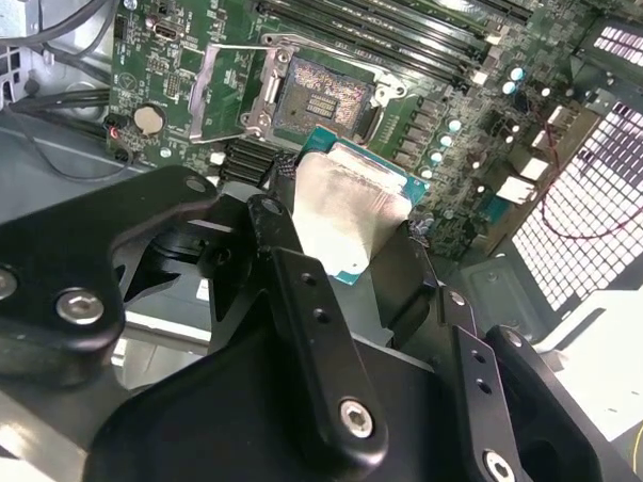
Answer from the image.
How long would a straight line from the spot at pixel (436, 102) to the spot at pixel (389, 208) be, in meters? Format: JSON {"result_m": 0.178}
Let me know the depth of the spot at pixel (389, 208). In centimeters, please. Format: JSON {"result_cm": 14.4}
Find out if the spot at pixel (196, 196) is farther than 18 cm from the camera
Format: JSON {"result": false}
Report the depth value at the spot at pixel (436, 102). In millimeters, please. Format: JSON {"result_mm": 291}
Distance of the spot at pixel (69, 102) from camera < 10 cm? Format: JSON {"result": false}
